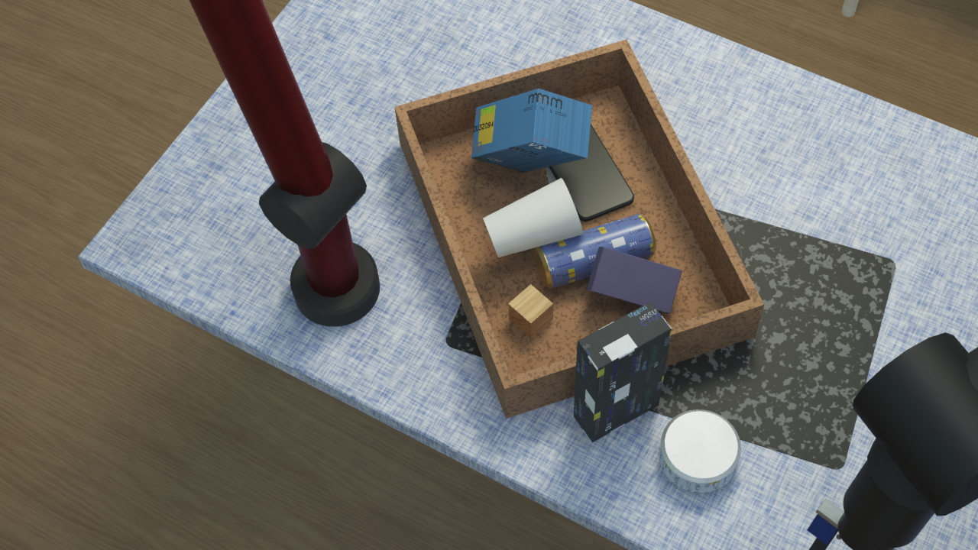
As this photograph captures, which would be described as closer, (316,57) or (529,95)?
(529,95)

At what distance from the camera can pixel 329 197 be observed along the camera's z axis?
4.613 feet

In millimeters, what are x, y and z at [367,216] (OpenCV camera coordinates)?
(-148, -71, 1661)

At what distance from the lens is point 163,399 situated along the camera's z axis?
248.0 cm

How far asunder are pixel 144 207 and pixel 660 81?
2.183ft

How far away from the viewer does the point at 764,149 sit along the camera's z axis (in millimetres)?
1693

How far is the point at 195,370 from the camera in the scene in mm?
2509

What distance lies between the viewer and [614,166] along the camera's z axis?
1668mm

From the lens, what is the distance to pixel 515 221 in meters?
1.538

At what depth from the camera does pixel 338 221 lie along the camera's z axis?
143.7 centimetres

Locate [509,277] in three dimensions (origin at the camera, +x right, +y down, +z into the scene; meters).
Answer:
(0.024, 0.003, 1.605)

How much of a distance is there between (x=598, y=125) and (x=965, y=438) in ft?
2.518

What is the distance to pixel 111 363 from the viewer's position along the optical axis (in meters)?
2.522

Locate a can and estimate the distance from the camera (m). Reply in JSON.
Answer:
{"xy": [699, 451], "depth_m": 1.452}

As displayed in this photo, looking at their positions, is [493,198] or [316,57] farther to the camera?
[316,57]

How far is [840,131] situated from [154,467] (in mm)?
1349

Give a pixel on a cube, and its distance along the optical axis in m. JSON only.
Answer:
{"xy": [530, 311], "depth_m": 1.540}

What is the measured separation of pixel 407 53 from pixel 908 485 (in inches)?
36.58

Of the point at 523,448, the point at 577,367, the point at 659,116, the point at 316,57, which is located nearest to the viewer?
the point at 577,367
